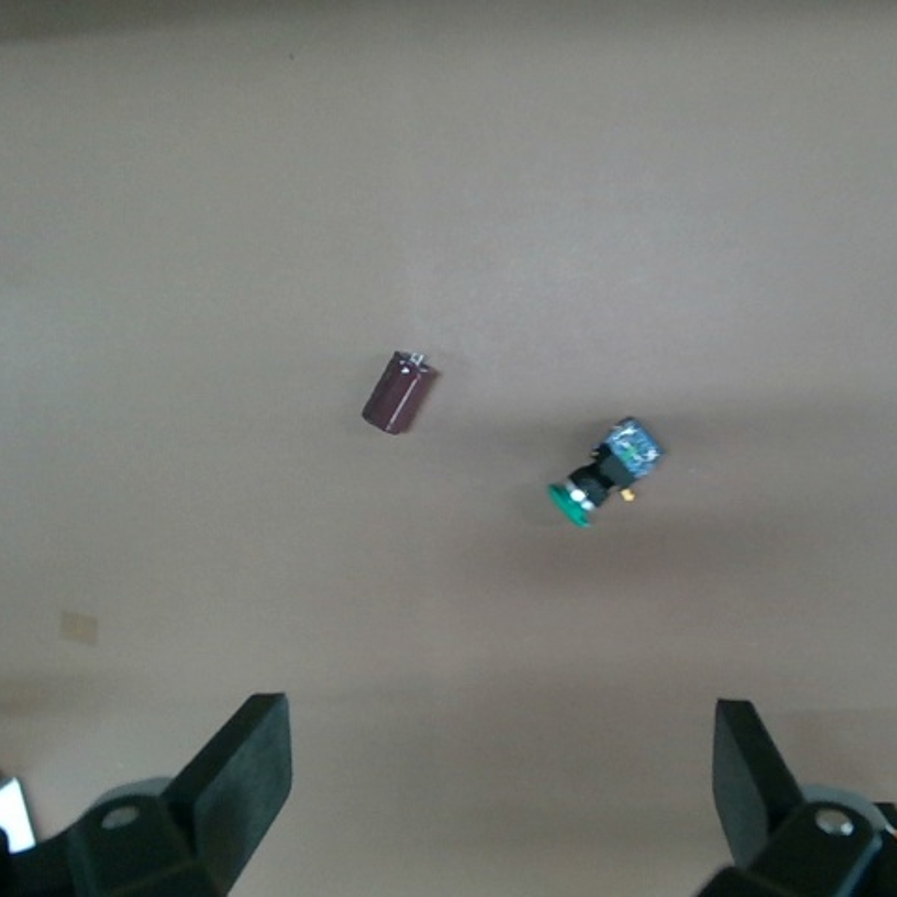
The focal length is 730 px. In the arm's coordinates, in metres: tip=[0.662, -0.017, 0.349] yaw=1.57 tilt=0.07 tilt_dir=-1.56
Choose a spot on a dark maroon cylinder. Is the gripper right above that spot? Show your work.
Dark maroon cylinder: pixel (408, 378)
Where the gripper would land: (567, 482)
Gap right in the picture ~ -0.107 m
Gap up in the picture ~ 0.071 m
Picture right, in the arm's axes = (cos(yaw), sin(yaw)) = (cos(1.57), sin(1.57)) = (0.001, 1.000)
Picture up, in the arm's axes = (-sin(yaw), cos(yaw)) = (-1.000, 0.001)
Move = gap right * picture right + gap up * picture up = -0.107 * (0.001, 1.000) + 0.071 * (-1.000, 0.001) = (-0.071, -0.107) m
Target = tip + move = (0.662, -0.017) + (-0.071, -0.107) = (0.591, -0.124) m
Distance to move = sqrt((-0.071)**2 + (-0.107)**2) = 0.128 m
Lined up (within 0.02 m)? 0.128 >= 0.02, so no
